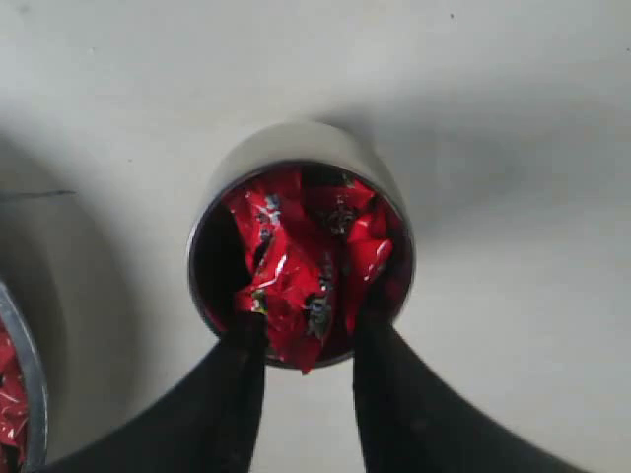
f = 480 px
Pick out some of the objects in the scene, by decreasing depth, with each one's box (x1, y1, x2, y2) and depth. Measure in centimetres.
metal bowl: [0, 281, 48, 472]; 19.5 cm
metal bowl: [187, 122, 415, 368]; 14.8 cm
red candy wrapper: [224, 169, 392, 373]; 14.1 cm

